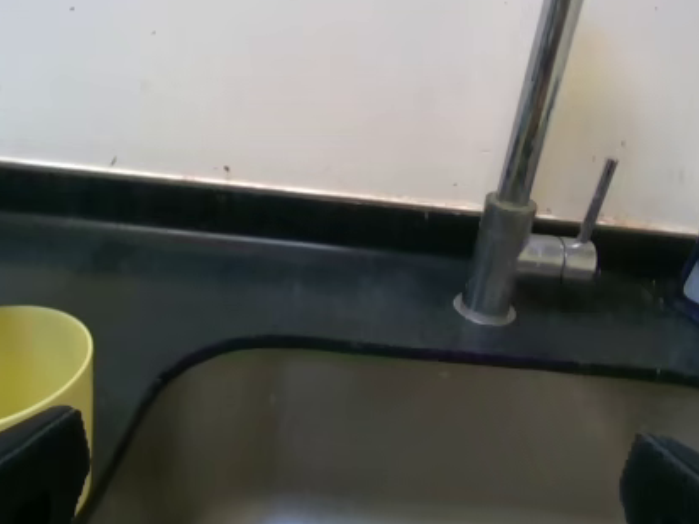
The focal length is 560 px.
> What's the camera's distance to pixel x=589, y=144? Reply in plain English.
It's roughly 49 centimeters from the lens.
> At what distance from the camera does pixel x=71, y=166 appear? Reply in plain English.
Somewhere near 48 centimeters.
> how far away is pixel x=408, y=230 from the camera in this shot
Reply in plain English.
Estimated at 50 centimeters.
